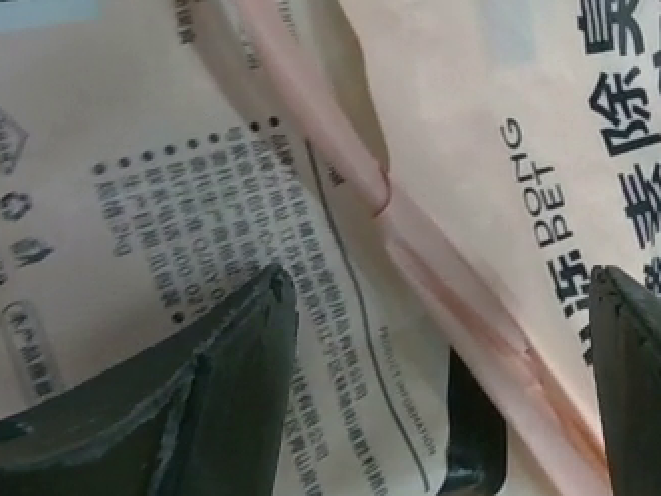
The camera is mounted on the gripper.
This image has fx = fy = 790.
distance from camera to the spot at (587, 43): 19.7 centimetres.
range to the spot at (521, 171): 18.3 centimetres.
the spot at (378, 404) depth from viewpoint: 16.4 centimetres.
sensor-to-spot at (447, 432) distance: 16.9 centimetres.
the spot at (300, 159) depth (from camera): 16.0 centimetres.
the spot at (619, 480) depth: 11.9 centimetres.
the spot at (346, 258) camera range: 16.2 centimetres.
